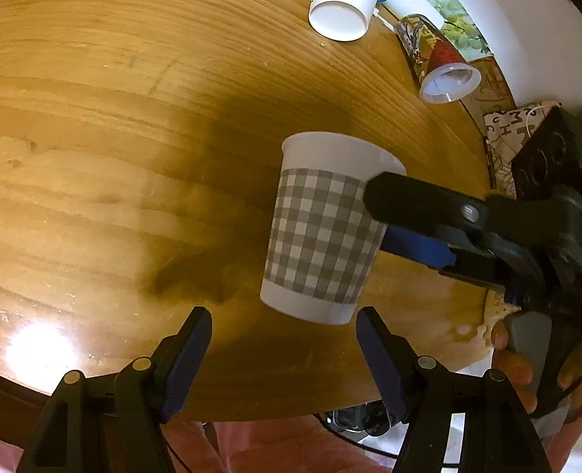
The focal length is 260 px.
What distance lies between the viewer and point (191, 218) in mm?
131

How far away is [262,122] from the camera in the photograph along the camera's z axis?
0.154 metres

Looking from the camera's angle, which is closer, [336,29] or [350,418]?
[336,29]

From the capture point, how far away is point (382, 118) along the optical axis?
216 mm

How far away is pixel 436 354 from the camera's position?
273mm

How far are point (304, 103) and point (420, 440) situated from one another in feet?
0.640

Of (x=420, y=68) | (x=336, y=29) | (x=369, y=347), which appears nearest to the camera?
(x=369, y=347)

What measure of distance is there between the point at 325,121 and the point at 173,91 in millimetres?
110

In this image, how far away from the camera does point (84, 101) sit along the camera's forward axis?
0.096m

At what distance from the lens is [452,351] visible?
30.3cm

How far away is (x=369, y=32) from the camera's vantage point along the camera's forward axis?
8.78 inches

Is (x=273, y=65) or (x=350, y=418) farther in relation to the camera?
(x=350, y=418)

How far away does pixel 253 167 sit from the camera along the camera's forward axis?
0.492 ft

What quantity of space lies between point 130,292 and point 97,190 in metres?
0.056

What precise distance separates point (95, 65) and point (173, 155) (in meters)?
0.085

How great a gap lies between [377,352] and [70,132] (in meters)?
0.182

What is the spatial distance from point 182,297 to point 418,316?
0.229 metres

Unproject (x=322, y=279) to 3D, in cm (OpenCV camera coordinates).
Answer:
(1.4, 1.8, 11.1)

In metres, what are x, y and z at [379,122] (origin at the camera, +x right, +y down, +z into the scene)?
(0.082, -0.105, 0.213)

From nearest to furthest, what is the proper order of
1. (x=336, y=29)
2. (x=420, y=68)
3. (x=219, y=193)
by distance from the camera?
(x=219, y=193), (x=336, y=29), (x=420, y=68)

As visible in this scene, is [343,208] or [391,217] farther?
[343,208]

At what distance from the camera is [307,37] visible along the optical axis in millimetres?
176

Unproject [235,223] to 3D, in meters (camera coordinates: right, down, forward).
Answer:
(-0.031, -0.007, 0.144)
